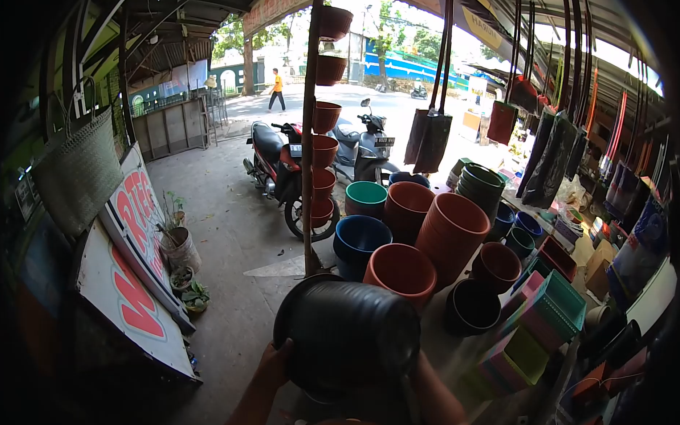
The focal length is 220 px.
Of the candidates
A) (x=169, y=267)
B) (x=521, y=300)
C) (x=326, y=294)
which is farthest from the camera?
(x=169, y=267)

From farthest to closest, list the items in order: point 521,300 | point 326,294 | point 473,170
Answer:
point 473,170 > point 521,300 > point 326,294

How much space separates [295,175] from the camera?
1.907 meters

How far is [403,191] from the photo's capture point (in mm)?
1211

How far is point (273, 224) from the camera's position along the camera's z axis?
2374 millimetres

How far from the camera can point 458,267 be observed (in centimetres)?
98.8

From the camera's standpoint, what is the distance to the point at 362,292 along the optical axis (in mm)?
427

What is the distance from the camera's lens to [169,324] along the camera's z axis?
985 mm

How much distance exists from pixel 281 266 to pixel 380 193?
43.22 inches

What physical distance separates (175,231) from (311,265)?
1.266 meters

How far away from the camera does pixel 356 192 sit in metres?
1.354

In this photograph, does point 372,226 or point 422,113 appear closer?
point 422,113

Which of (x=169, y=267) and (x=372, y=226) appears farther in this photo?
(x=169, y=267)

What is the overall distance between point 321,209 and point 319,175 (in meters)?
0.211

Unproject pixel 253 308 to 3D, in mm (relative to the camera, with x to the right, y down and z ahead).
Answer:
(-660, 731, 1502)

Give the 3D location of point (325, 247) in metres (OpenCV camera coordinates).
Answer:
(-0.102, 0.241, 1.538)

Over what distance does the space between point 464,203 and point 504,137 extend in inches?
27.33

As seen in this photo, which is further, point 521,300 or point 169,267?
point 169,267

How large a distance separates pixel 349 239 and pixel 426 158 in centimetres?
60.7

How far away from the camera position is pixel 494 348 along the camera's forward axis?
0.689m

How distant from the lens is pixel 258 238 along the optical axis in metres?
2.154

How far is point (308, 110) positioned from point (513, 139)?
595.6 cm

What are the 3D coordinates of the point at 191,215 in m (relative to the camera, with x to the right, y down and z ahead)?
(-1.806, 0.034, 2.298)
